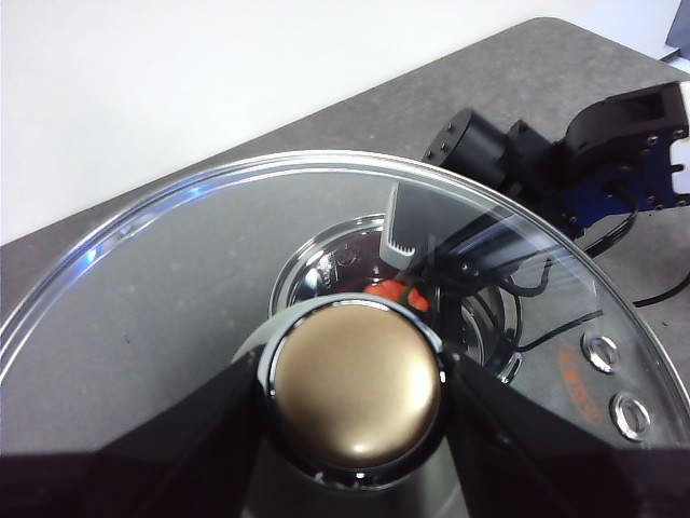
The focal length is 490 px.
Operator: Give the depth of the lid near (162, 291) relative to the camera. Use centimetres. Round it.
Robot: 19cm
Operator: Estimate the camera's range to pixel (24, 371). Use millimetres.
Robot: 164mm
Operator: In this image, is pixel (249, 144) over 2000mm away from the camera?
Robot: nope
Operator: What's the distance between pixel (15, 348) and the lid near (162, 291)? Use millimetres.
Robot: 50mm
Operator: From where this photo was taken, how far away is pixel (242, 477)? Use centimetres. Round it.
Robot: 11cm
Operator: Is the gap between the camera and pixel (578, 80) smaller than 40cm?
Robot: nope
